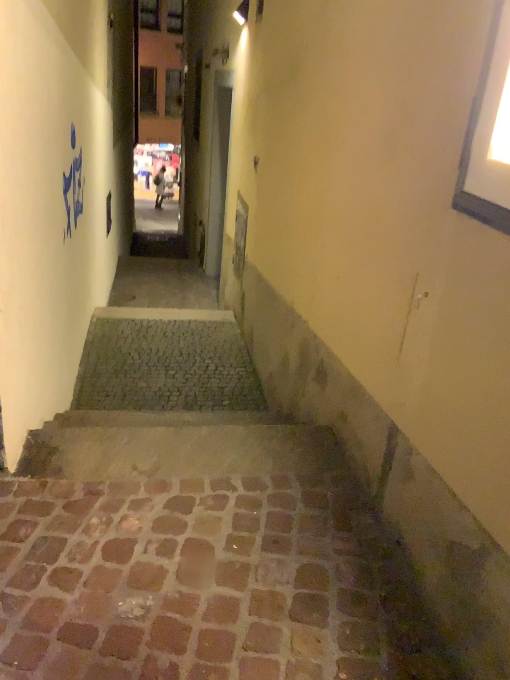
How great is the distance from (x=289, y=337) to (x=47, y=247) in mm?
1383

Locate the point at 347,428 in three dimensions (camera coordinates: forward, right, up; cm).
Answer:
(223, 37, -38)

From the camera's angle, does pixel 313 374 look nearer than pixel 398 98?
No

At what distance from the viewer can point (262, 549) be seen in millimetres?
1703

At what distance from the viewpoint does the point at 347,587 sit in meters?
1.57

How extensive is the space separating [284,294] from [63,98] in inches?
65.8

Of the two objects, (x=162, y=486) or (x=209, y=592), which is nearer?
(x=209, y=592)

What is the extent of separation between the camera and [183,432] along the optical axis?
2404 millimetres

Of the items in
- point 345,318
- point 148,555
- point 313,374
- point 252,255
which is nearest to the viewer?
point 148,555

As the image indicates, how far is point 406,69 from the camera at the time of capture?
5.66ft

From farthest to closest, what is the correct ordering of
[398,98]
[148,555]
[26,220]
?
[26,220] > [398,98] > [148,555]

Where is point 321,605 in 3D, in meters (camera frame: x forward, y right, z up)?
(1.51, 0.18, -0.73)

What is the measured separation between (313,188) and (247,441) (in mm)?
1283

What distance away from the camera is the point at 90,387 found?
3959 millimetres

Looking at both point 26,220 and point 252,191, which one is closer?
point 26,220

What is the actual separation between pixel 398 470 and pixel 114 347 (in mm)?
3449

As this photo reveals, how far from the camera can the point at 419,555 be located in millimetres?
1550

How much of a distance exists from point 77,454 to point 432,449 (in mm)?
1316

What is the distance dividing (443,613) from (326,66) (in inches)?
87.8

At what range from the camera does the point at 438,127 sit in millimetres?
1497

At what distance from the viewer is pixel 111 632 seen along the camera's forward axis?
1396 millimetres

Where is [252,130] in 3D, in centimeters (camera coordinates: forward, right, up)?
(473, -1, 170)

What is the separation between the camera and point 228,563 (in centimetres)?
165
